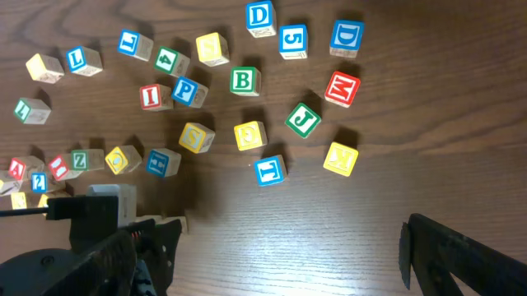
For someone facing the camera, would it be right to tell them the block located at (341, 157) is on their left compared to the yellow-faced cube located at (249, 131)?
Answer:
Yes.
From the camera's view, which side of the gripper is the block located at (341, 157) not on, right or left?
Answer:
Left.
